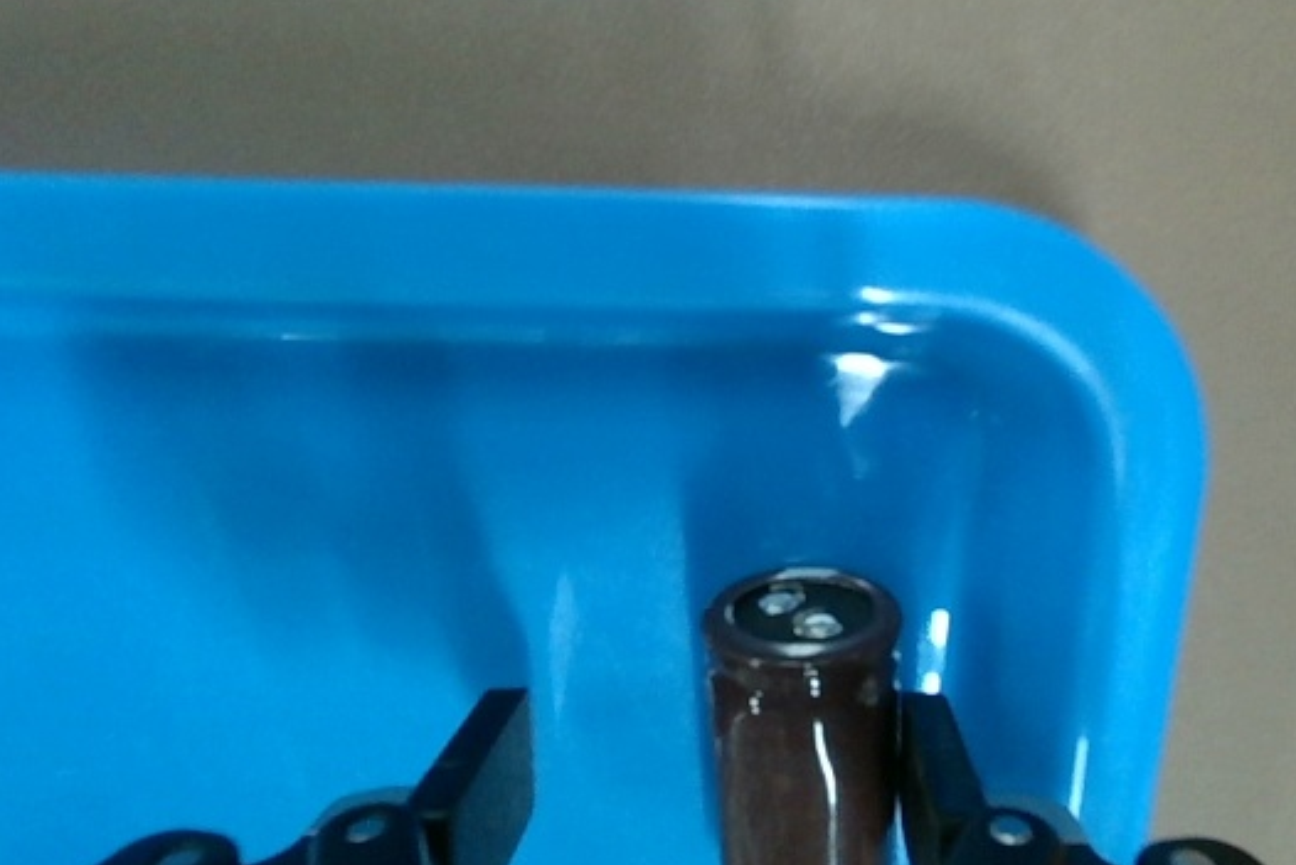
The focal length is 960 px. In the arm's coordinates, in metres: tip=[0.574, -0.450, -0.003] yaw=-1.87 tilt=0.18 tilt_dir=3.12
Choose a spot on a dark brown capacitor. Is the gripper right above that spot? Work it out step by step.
Dark brown capacitor: pixel (799, 787)
Going straight down, the gripper lands at: (711, 773)
Offset right in the image ~ 0.013 m
Offset up in the image ~ 0.016 m
Image right, in the arm's axes = (cos(yaw), sin(yaw)) = (cos(-1.87), sin(-1.87)) = (-0.295, -0.956)
Image up, in the arm's axes = (-sin(yaw), cos(yaw)) = (0.956, -0.295)
Move = offset right * image right + offset up * image up = 0.013 * (-0.295, -0.956) + 0.016 * (0.956, -0.295) = (0.011, -0.017) m
New position = tip + move = (0.574, -0.450) + (0.011, -0.017) = (0.585, -0.467) m
Distance to move = sqrt(0.011**2 + (-0.017)**2) = 0.02025 m
Lined up (within 0.02 m)? 0.02025 >= 0.02, so no
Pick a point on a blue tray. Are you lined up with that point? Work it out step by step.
Blue tray: pixel (348, 427)
Going straight down, the gripper lands at: (711, 773)
Offset right in the image ~ -0.053 m
Offset up in the image ~ 0.064 m
Image right, in the arm's axes = (cos(yaw), sin(yaw)) = (cos(-1.87), sin(-1.87)) = (-0.295, -0.956)
Image up, in the arm's axes = (-sin(yaw), cos(yaw)) = (0.956, -0.295)
Move = offset right * image right + offset up * image up = -0.053 * (-0.295, -0.956) + 0.064 * (0.956, -0.295) = (0.077, 0.032) m
New position = tip + move = (0.574, -0.450) + (0.077, 0.032) = (0.651, -0.418) m
Distance to move = sqrt(0.077**2 + 0.032**2) = 0.083 m
Lined up (within 0.02 m)? 0.083 >= 0.02, so no
